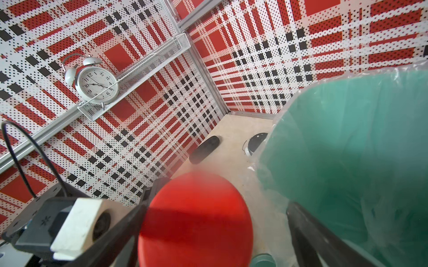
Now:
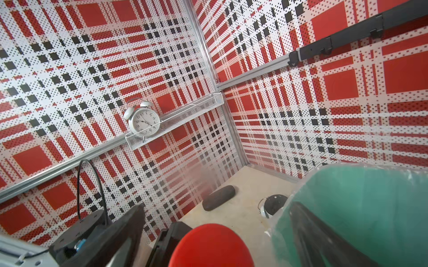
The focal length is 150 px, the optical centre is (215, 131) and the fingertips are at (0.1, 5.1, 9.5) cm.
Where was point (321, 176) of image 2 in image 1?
[303, 99]
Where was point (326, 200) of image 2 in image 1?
[307, 123]
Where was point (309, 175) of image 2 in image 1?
[291, 101]
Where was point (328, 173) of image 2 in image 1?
[310, 94]
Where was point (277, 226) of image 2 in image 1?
[260, 159]
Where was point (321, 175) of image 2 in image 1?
[303, 98]
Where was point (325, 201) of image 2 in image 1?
[306, 124]
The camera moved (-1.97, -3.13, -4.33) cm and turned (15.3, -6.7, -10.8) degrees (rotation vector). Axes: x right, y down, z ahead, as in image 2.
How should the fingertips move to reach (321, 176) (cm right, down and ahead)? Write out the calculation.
Match in image 1: (303, 99)
Lens distortion: small, but non-square pixels can throw off triangulation
Depth ≈ 26.9 cm
Right of the camera ≈ 19.0 cm
Down from the camera ≈ 7.6 cm
From the fingertips = (right, down, depth) − fingertips = (19.0, 7.6, 26.9) − (0.1, 5.1, 9.5) = (18.9, 2.5, 17.4) cm
Between the fingers? no
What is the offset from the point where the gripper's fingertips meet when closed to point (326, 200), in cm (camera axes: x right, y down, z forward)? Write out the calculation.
Match in image 1: (307, 123)
Lens distortion: small, but non-square pixels can throw off triangulation
Depth ≈ 26.4 cm
Right of the camera ≈ 19.5 cm
Down from the camera ≈ 11.4 cm
From the fingertips = (right, down, depth) − fingertips = (19.5, 11.4, 26.4) − (0.1, 5.1, 9.5) = (19.4, 6.3, 16.9) cm
Between the fingers? no
